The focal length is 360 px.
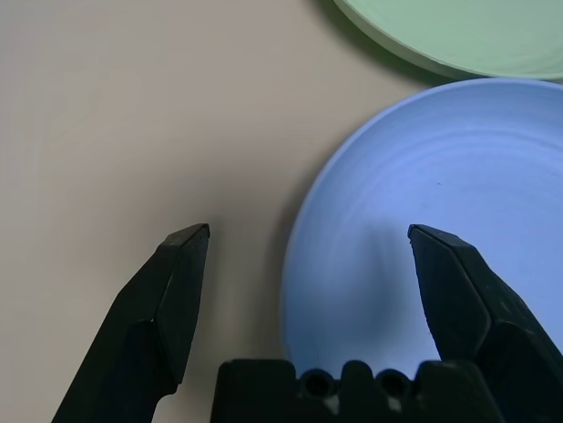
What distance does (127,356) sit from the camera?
71 mm

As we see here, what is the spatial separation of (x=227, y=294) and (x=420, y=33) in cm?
16.2

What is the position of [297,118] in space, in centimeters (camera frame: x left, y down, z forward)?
(-0.8, -4.6, 17.4)

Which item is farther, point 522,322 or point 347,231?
point 347,231

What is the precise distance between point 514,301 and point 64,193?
175 mm

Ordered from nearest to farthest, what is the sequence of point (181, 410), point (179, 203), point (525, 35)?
point (181, 410) → point (179, 203) → point (525, 35)

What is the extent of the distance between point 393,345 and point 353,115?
0.107 m

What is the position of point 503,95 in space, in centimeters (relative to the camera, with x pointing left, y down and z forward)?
(-9.9, -5.2, 15.7)

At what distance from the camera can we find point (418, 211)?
0.532ft

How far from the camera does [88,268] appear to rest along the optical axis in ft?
0.504

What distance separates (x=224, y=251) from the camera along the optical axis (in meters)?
0.157

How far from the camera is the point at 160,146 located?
169 mm

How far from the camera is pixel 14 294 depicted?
150 mm

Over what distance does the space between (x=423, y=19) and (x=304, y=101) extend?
0.079 meters

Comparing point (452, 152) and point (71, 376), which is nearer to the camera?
point (71, 376)

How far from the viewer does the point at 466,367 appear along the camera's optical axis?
63 mm

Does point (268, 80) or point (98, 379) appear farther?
point (268, 80)

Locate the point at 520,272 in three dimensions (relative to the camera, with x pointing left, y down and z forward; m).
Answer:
(-0.107, 0.027, 0.157)

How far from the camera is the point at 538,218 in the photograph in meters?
0.163

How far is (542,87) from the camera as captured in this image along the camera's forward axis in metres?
0.155

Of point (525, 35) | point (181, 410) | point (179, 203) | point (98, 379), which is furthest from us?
point (525, 35)

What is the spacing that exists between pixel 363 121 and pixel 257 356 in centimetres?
11.9

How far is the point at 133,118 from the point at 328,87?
97 mm
